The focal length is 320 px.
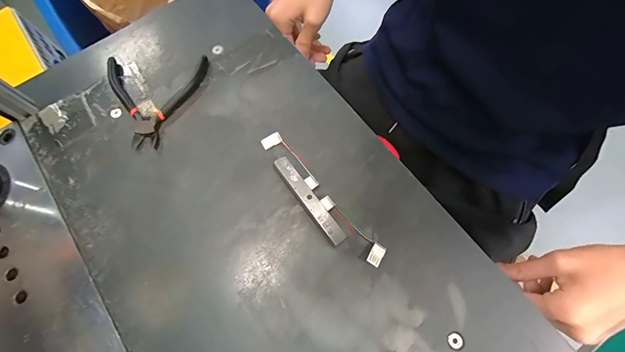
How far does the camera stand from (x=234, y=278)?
0.286m

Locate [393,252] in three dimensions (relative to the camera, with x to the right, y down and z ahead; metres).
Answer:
(0.074, 0.069, 0.288)

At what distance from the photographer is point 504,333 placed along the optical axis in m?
0.263

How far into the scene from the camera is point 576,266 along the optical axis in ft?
0.930

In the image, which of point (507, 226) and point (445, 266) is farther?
point (507, 226)

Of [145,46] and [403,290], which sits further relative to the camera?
[145,46]

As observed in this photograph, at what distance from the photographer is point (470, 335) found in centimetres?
26.5

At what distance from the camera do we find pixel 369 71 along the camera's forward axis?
1.645 feet

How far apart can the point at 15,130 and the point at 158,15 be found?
0.205m

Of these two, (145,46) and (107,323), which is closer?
(107,323)

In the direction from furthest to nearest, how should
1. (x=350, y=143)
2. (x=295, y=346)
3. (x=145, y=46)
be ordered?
(x=145, y=46) → (x=350, y=143) → (x=295, y=346)

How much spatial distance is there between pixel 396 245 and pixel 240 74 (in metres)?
0.248

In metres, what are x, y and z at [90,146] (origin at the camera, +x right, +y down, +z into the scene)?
(-0.234, -0.031, 0.334)

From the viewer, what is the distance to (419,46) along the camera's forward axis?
0.400m

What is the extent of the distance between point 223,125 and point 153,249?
14.0 cm

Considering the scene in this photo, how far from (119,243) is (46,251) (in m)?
0.071

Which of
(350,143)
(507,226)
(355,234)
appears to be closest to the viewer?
(355,234)

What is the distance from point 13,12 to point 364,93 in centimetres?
54.6

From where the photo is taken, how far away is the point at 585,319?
0.267 meters

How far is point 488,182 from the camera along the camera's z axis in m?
0.427

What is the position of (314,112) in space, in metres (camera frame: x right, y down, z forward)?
(0.002, -0.068, 0.340)

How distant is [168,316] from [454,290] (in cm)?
24.9

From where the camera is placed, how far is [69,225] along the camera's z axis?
1.003 feet
